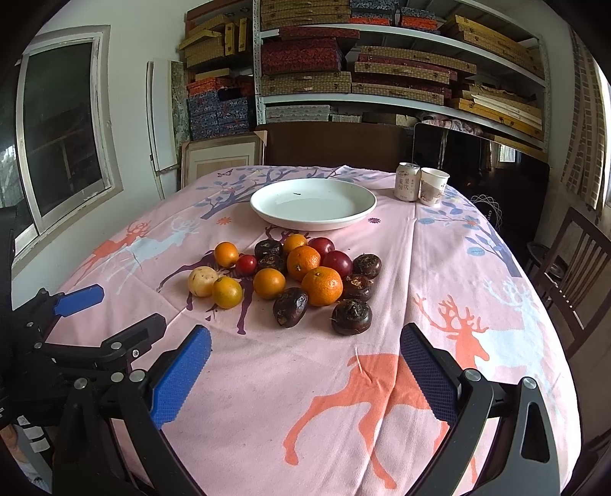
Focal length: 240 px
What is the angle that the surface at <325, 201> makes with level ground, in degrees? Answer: approx. 3°
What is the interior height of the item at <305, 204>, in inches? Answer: approx. 1.3 in
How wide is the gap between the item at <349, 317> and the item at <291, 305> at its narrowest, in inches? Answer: approx. 1.1 in
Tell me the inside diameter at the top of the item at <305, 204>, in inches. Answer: approx. 9.4 in
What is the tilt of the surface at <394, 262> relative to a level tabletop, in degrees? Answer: approx. 0°
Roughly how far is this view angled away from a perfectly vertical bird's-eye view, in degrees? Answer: approx. 57°
